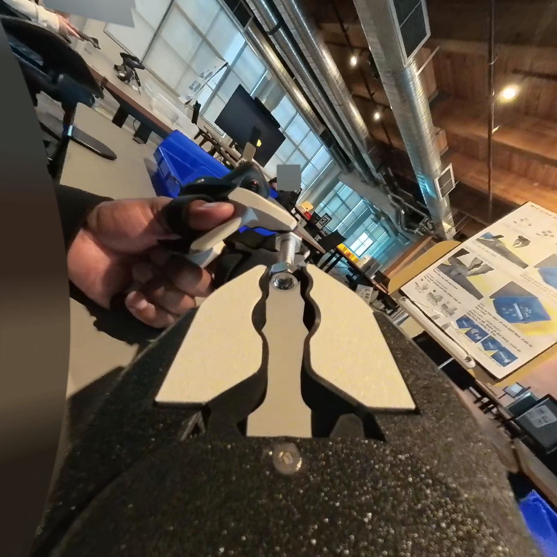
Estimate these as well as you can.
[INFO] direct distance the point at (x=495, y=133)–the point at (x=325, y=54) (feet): 9.6
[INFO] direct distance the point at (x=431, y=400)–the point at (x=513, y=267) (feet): 2.5
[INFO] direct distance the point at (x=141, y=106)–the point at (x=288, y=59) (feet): 15.1
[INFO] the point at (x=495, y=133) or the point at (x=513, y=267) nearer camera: point at (x=513, y=267)
